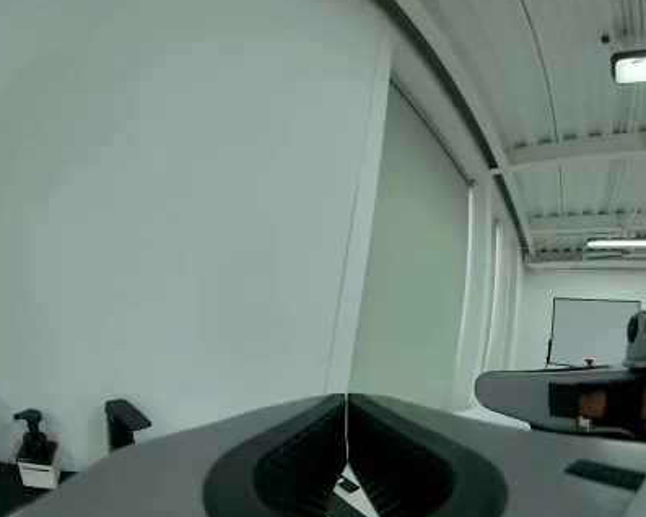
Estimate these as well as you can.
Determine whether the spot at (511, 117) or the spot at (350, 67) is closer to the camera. The spot at (350, 67) is nearer.
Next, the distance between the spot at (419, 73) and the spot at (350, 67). About 0.77 meters, straight-line.
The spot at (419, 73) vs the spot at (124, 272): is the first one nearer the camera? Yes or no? No
